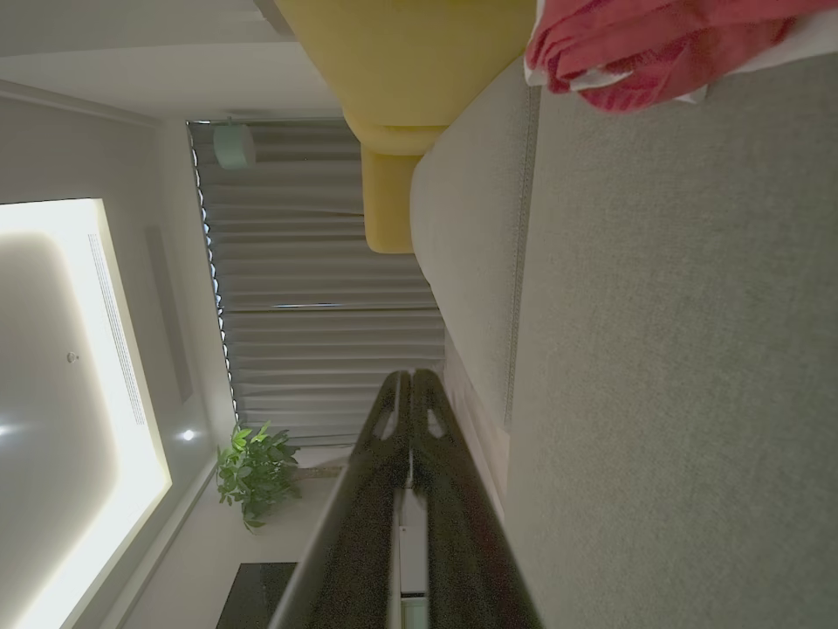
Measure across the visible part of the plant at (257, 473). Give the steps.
Physical size ≈ 69.8 cm
Edges: (255, 435), (260, 526)
Size in pixels = √((260 - 255)² + (526 - 435)²) = 91 px
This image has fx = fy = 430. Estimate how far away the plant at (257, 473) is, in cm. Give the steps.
Depth = focal length × physical size / size in pixels = 430 × 69.8 / 91 = 329.8 cm
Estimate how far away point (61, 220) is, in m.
2.456
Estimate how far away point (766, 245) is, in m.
0.136
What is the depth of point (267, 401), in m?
3.993
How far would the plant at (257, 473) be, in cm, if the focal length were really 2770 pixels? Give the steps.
Depth = focal length × physical size / size in pixels = 2770 × 69.8 / 91 = 2124.7 cm
